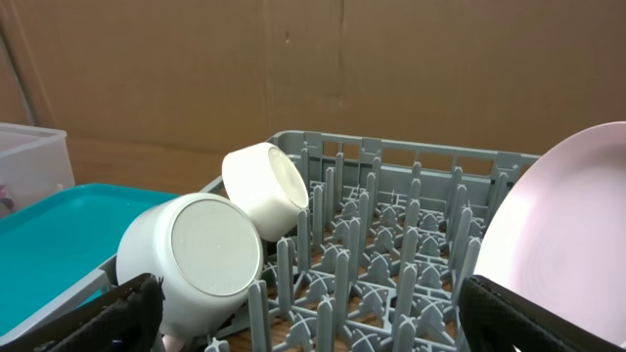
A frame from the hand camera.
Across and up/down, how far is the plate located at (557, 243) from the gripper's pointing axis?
Go 19.4 centimetres right and 8.2 centimetres down.
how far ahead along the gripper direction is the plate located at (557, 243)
13.2 centimetres ahead.
